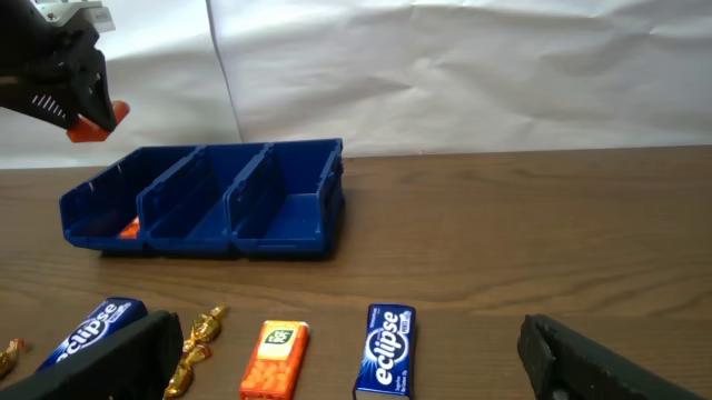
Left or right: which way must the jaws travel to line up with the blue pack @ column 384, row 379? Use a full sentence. The blue pack @ column 384, row 379 is positioned to the gripper's right.
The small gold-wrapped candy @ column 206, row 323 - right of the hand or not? no
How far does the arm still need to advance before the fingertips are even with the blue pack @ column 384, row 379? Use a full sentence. In the pointing direction, the distance still to close between the jaws and the blue pack @ column 384, row 379 is 8.5 cm.
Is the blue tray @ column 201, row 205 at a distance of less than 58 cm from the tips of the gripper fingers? yes
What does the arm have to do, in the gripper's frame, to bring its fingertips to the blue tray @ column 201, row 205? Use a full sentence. Shift 21.0 cm to the left, 15.8 cm down and 34.9 cm forward.
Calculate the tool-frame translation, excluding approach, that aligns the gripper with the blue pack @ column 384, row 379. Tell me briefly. It's 1.8 cm to the right and 14.5 cm down.
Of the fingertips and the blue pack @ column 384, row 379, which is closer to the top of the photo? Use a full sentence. The fingertips are nearer the top of the photo than the blue pack @ column 384, row 379.
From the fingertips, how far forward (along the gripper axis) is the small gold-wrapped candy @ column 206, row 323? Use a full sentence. The gripper's remaining advance to be level with the small gold-wrapped candy @ column 206, row 323 is 15.2 cm.
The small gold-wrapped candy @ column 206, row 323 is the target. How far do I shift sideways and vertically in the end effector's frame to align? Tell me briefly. Move 13.1 cm to the left and 16.7 cm down.
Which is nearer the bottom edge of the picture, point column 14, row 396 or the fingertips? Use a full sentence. Point column 14, row 396 is closer to the bottom edge than the fingertips.
